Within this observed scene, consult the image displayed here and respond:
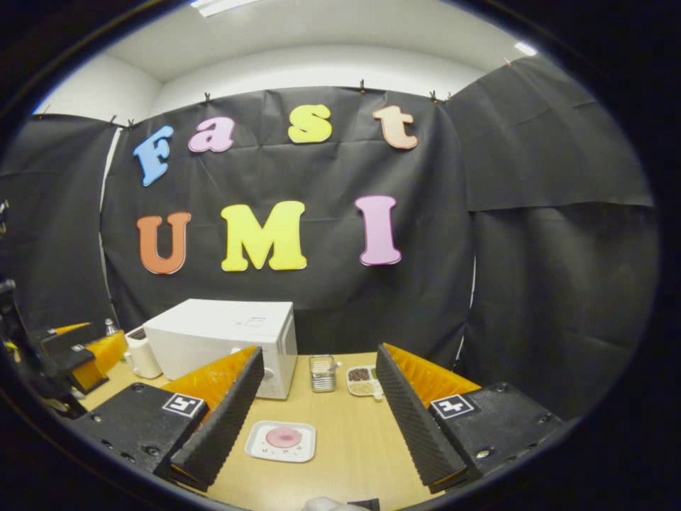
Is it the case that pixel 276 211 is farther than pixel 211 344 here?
Yes

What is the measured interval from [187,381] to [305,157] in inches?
38.50

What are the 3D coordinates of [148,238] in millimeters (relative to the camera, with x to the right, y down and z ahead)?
(-886, -98, 773)

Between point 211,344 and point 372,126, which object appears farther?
point 372,126

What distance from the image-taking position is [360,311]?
917 millimetres

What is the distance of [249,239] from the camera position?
35.07 inches

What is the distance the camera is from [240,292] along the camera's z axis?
87.8 centimetres

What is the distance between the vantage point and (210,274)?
848mm

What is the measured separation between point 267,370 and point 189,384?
1.568ft

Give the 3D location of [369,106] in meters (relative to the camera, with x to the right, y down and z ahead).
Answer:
(0.166, -0.824, 0.873)

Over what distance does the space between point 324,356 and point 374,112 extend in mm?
1181

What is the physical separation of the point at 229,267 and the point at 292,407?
0.675 m

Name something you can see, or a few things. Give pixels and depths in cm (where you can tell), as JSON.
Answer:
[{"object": "divided snack tray", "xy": [362, 380], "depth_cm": 59.0}, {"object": "metal tin", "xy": [323, 372], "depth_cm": 60.7}, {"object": "small white plate", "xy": [281, 441]}]

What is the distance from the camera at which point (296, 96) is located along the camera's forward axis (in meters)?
0.831

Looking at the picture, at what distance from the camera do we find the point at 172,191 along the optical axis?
77.5 cm

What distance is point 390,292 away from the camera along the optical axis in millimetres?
926

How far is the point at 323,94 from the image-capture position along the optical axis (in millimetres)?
843
